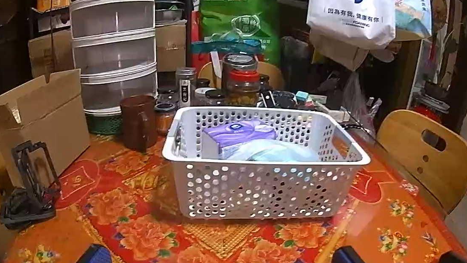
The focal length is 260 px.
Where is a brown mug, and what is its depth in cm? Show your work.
Pixel: (138, 121)
Opposite edges: (121, 123), (156, 122)
Size in pixels = sqrt((156 - 121)^2 + (123 - 122)^2) = 35 px
Real size ≈ 8.3 cm
Depth = focal length * real size / size in pixels = 260 * 8.3 / 35 = 61.7 cm
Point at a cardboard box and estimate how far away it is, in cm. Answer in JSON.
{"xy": [37, 123], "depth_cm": 40.1}
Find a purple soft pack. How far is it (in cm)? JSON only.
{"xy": [237, 135], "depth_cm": 43.0}
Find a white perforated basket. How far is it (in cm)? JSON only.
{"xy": [262, 186], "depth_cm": 35.6}
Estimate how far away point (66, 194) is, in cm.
44.8
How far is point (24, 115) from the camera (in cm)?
36.4
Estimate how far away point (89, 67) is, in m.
0.572
